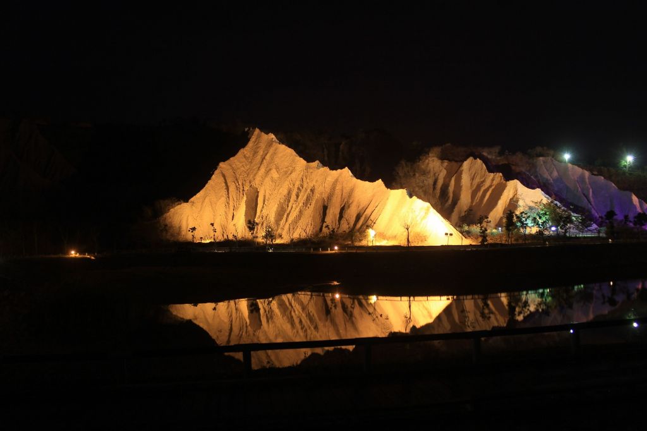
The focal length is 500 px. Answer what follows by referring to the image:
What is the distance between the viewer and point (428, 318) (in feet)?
72.4

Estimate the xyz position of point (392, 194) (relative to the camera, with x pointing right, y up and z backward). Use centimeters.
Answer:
(737, 226, -5331)

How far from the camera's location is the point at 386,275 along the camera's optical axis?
122ft

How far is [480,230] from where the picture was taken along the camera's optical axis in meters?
57.3

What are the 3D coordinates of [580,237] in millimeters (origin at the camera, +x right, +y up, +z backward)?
(30041, -2543, -58375)

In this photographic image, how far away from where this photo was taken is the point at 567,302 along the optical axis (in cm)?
2680

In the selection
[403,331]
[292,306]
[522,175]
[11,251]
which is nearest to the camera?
[403,331]

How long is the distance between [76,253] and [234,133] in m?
31.0

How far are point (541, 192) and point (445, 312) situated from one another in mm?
49003

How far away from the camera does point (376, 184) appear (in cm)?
5444

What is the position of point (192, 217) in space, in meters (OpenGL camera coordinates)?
(-14.77, -0.25, -56.38)

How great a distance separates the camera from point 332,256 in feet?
129

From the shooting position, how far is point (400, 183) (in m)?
60.0

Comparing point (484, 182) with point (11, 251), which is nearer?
point (11, 251)

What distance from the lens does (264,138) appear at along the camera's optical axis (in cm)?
5922

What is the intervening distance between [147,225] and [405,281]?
33114 mm

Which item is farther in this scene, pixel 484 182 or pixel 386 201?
pixel 484 182

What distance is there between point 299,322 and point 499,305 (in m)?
11.1

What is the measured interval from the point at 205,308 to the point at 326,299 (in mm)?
6615

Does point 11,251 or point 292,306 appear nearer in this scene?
point 292,306

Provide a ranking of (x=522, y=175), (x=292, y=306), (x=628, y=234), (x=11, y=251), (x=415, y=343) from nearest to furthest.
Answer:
(x=415, y=343) < (x=292, y=306) < (x=11, y=251) < (x=628, y=234) < (x=522, y=175)

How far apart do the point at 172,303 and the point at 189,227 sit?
28034 mm

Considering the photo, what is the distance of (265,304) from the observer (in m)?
27.4
